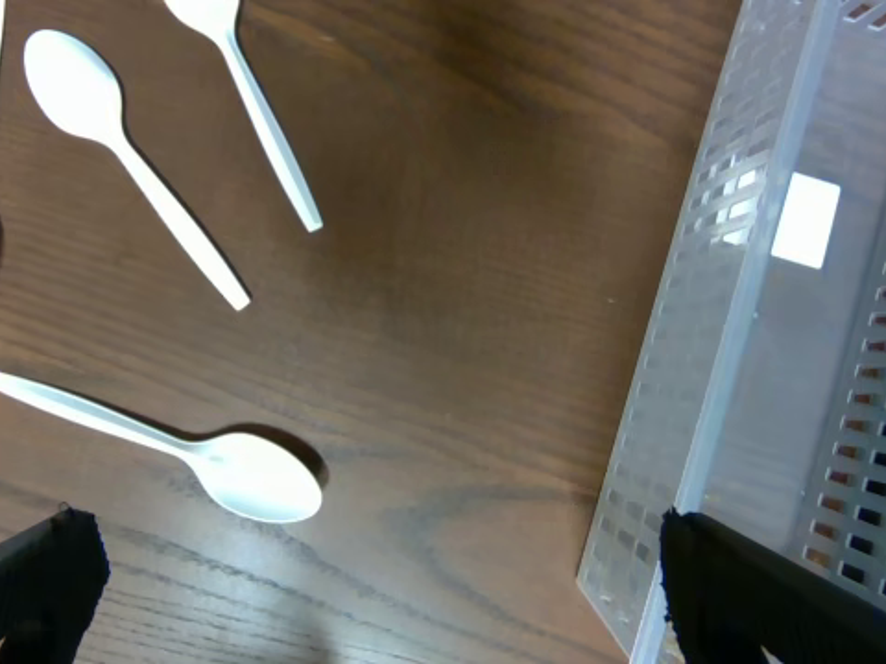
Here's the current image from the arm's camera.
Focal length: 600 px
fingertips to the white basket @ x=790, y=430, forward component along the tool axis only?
7.1in.
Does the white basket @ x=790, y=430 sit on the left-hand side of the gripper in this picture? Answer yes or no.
No.
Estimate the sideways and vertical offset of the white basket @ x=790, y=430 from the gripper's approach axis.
8.4in to the right / 4.2in down.
